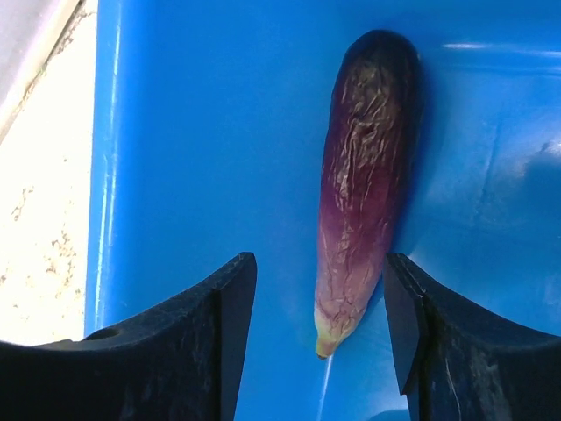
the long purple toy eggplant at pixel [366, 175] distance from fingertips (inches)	1.6
